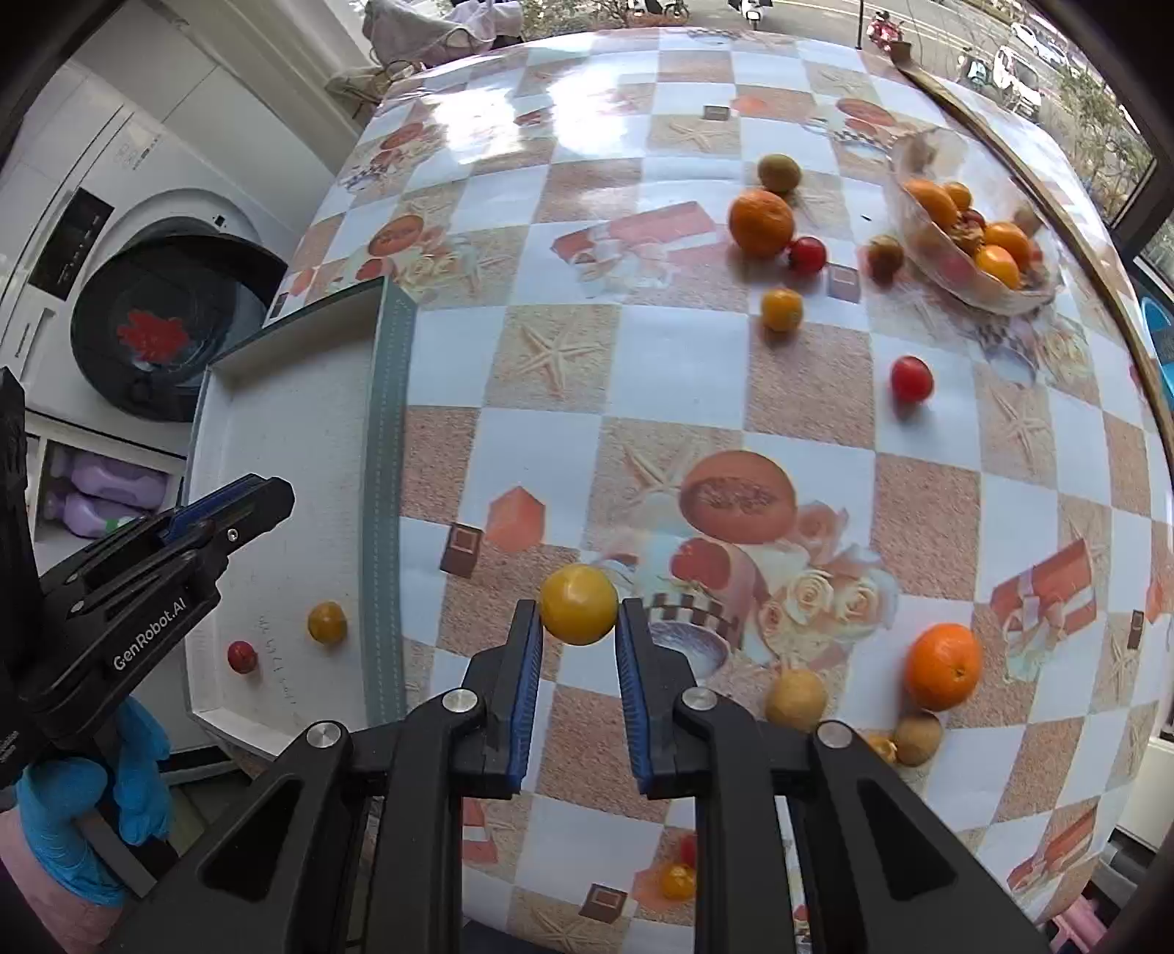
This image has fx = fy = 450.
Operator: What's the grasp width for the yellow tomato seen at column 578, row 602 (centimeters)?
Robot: 2.0cm
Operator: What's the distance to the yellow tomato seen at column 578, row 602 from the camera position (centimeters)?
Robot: 10.9cm
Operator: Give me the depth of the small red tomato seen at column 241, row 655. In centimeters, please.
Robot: 22.9cm
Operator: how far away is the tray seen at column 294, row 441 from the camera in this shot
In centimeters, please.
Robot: 26.5cm
